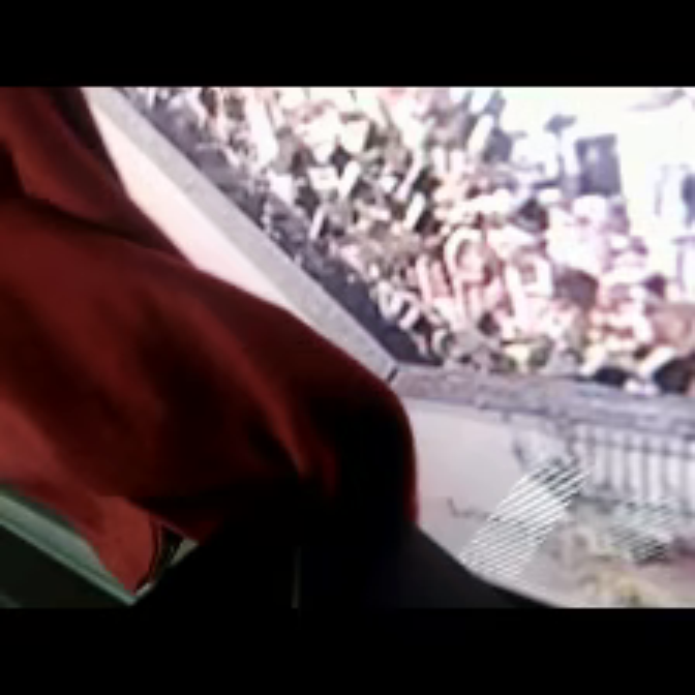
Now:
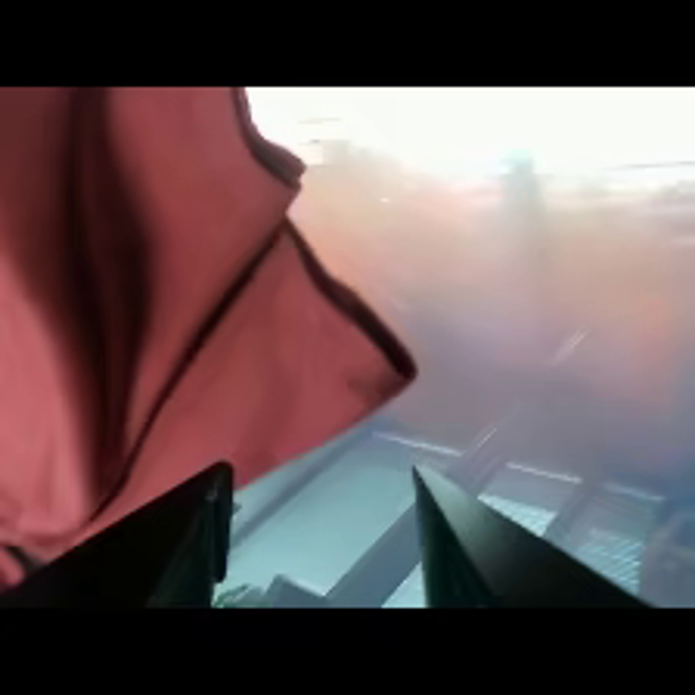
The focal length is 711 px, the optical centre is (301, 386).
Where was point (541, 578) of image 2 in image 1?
on the gripper
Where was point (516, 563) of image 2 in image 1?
on the gripper
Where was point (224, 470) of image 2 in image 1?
on the gripper
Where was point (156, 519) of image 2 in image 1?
on the gripper
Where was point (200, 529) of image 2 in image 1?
on the gripper
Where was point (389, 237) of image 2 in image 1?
out of view
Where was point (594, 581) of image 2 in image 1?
on the gripper
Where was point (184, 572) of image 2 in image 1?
on the gripper
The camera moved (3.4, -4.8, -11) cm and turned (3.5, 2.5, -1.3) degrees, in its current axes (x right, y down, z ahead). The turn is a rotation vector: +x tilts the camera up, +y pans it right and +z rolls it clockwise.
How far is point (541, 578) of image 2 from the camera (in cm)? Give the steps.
Match in image 1: it moves with the camera, so can't triangulate
Depth by eye ≈ 10.8 cm
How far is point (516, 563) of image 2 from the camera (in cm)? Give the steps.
Match in image 1: it moves with the camera, so can't triangulate
Depth by eye ≈ 11.4 cm
